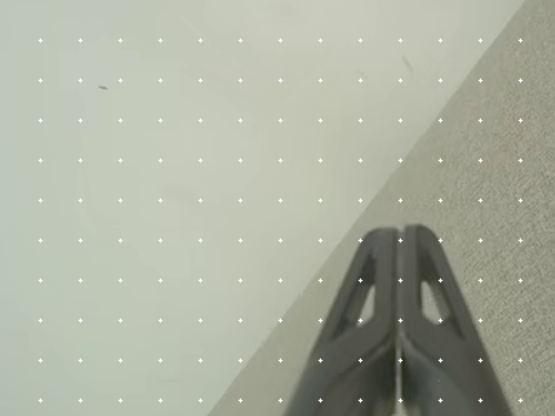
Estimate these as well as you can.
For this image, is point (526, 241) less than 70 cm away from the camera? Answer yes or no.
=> Yes.
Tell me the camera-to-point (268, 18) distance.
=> 61.0 cm.
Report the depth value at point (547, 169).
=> 31.1 cm.
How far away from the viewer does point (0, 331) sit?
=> 88.1 cm.
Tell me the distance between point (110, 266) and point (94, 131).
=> 17.5 cm.
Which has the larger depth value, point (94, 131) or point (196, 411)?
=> Point (196, 411).
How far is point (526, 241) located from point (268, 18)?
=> 39.2 cm.
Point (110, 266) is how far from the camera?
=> 79.5 cm.
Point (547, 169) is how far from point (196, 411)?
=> 71.8 cm.
